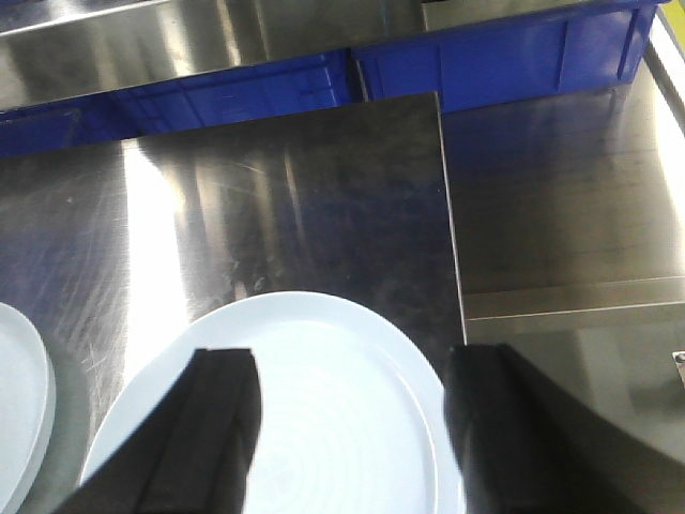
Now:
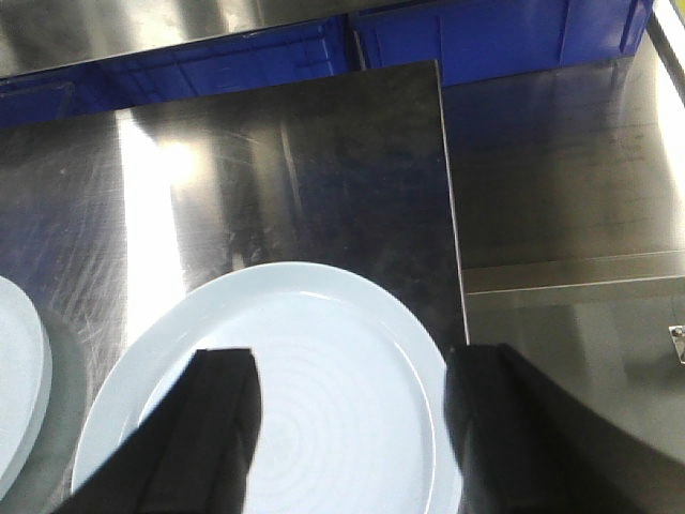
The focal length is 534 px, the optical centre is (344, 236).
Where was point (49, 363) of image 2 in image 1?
[53, 392]
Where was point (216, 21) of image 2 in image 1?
[223, 55]
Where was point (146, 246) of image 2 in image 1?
[150, 274]
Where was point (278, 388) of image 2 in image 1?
[280, 418]
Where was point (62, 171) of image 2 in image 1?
[69, 200]
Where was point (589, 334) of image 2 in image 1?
[592, 359]
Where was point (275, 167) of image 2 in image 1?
[278, 196]
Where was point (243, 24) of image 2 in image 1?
[249, 57]
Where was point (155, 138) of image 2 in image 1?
[161, 167]
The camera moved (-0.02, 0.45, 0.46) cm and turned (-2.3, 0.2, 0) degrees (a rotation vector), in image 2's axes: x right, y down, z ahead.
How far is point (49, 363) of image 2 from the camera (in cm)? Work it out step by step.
Same point in image 1: (53, 392)
Lens distortion: small
With the camera's turn undone = (53, 392) rotated by (2.3, -0.2, 0) degrees = (54, 369)
Shift in y = 369 - 363 = 6 px, too small to triangulate
Depth ≈ 31.0 cm
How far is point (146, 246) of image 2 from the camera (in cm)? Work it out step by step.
Same point in image 1: (150, 274)
Lens distortion: small
With the camera's turn undone = (150, 274) rotated by (2.3, -0.2, 0) degrees = (148, 253)
Shift in y = 253 - 246 = 7 px, too small to triangulate
Depth ≈ 35.4 cm
